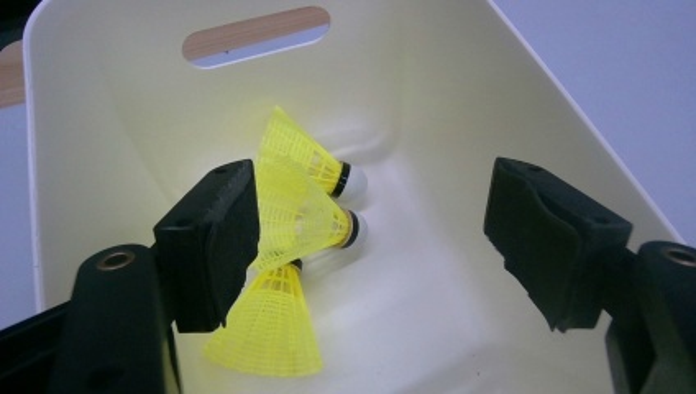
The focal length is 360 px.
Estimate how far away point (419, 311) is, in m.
0.238
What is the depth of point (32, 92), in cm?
11.7
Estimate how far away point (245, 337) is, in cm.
20.5
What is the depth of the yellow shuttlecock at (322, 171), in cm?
24.8
